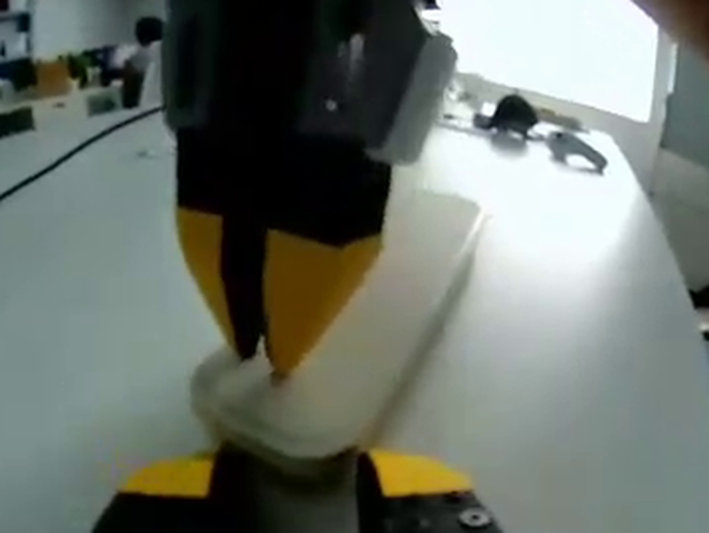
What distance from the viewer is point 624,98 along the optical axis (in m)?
1.84

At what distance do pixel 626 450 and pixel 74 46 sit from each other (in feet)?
16.70

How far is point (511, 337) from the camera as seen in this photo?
0.20m

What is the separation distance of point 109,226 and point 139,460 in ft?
0.71

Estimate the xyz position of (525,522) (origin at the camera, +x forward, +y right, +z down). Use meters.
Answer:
(0.107, 0.058, 0.081)

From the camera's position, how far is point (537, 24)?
195.3 centimetres

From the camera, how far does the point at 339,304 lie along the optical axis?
104 mm

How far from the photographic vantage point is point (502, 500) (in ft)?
0.38

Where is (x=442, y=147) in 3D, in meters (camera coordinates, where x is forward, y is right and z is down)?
(0.640, 0.145, -0.189)

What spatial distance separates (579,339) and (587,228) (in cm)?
21.4

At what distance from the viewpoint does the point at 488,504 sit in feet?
0.37

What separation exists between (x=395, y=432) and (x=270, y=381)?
49mm

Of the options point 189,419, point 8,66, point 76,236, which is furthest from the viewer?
point 8,66

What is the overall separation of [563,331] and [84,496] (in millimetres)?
230

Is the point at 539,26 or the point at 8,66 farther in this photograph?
the point at 8,66

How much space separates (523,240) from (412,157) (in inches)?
10.17

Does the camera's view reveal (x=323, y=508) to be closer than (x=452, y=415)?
Yes

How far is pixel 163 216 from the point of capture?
0.968ft

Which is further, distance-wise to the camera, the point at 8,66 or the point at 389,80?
the point at 8,66

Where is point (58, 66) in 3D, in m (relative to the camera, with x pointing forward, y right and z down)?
(1.889, -1.808, -1.292)

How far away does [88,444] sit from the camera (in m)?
0.11

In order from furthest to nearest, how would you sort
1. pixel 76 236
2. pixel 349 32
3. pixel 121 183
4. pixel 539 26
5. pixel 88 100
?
pixel 88 100 → pixel 539 26 → pixel 121 183 → pixel 76 236 → pixel 349 32

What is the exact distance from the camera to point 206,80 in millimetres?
102
